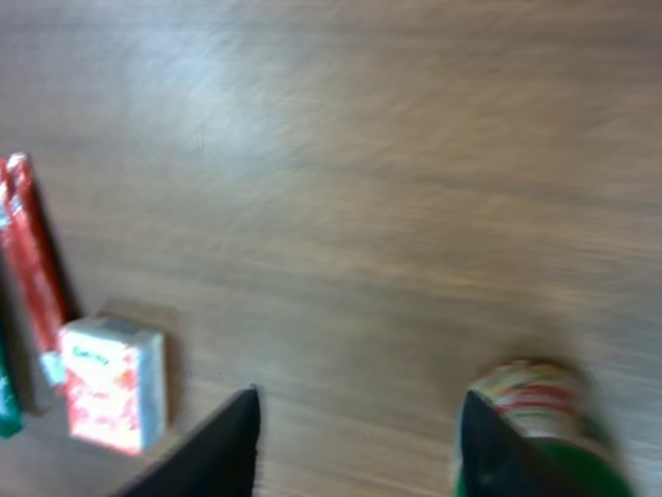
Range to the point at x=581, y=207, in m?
0.18 meters
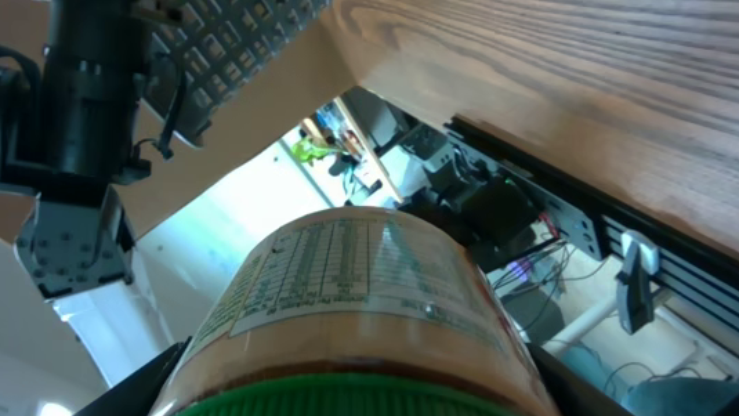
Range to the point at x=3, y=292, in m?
2.46 meters
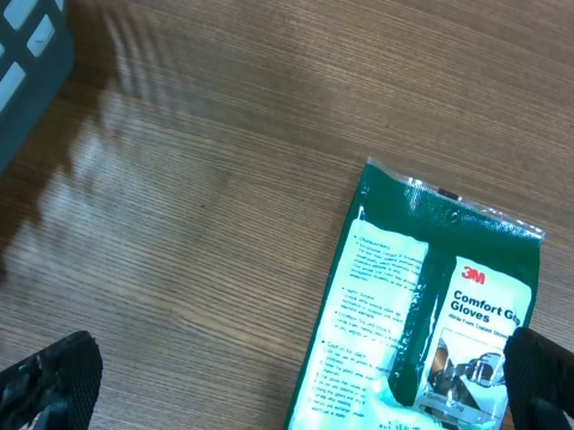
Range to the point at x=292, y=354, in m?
0.24 meters
